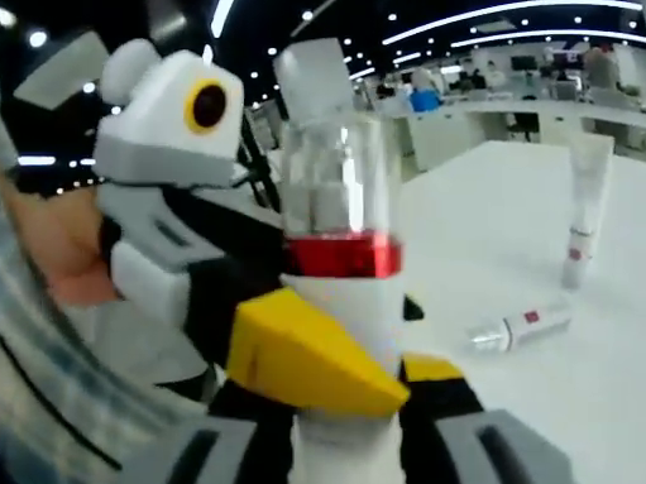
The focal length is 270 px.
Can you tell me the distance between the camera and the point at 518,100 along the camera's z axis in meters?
2.220

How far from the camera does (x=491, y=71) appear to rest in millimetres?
3793

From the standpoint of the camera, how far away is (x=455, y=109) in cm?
233.0

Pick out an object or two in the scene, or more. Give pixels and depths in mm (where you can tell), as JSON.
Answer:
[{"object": "small bottle", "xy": [520, 326], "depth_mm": 191}, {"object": "white tube", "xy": [585, 209]}]

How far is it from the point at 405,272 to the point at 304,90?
14.844ft

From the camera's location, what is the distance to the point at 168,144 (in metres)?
0.095

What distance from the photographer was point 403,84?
15.027 ft

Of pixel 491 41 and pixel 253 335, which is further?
pixel 491 41

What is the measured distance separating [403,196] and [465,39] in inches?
233.51

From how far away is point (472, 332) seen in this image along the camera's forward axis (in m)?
0.221

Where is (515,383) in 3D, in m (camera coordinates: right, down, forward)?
(0.173, 0.133, 0.169)

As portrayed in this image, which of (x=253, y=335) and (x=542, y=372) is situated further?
(x=542, y=372)

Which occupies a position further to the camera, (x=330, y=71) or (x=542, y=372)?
(x=330, y=71)

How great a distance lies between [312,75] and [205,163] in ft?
15.759

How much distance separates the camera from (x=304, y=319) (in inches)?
2.54

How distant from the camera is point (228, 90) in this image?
11.1 centimetres

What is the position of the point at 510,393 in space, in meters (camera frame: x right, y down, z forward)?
(0.164, 0.139, 0.164)

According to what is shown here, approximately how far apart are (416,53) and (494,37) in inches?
74.42
